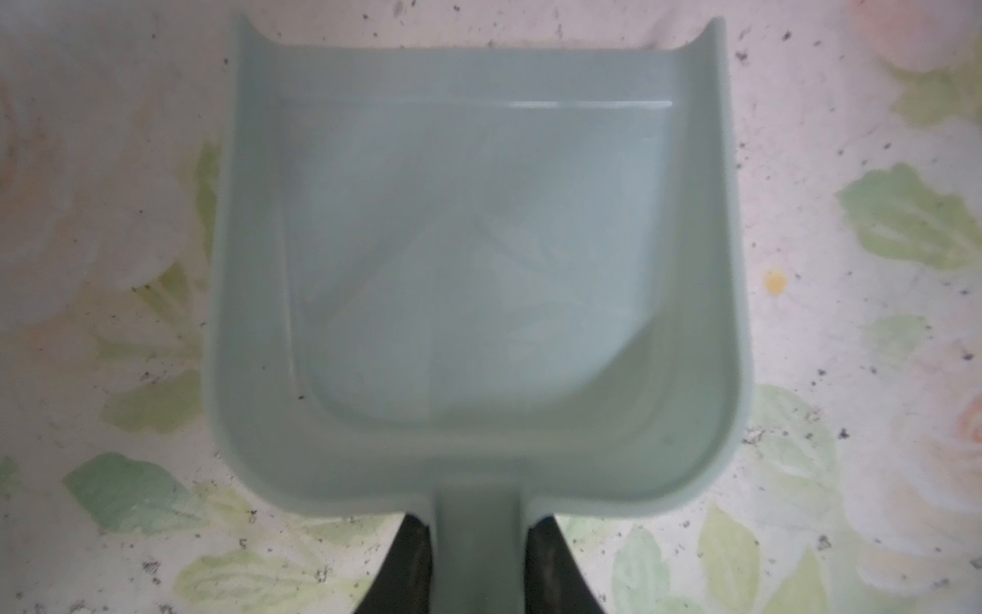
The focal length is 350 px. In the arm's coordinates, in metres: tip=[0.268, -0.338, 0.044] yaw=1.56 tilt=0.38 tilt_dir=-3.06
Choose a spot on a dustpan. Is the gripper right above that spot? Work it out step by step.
Dustpan: at (478, 266)
Going straight down, the gripper lands at: (476, 495)
Gap right in the image ~ 0.000 m
Gap up in the image ~ 0.058 m
Image right, in the arm's axes = (cos(yaw), sin(yaw)) = (cos(1.56), sin(1.56)) = (0.011, 1.000)
Image up, in the arm's axes = (-sin(yaw), cos(yaw)) = (-1.000, 0.011)
Move = gap right * image right + gap up * image up = 0.000 * (0.011, 1.000) + 0.058 * (-1.000, 0.011) = (-0.058, 0.001) m
Target = tip + move = (0.268, -0.338) + (-0.058, 0.001) = (0.210, -0.337) m
Distance to move = sqrt((-0.058)**2 + 0.001**2) = 0.058 m
Lined up (within 0.02 m)? 0.058 >= 0.02, so no
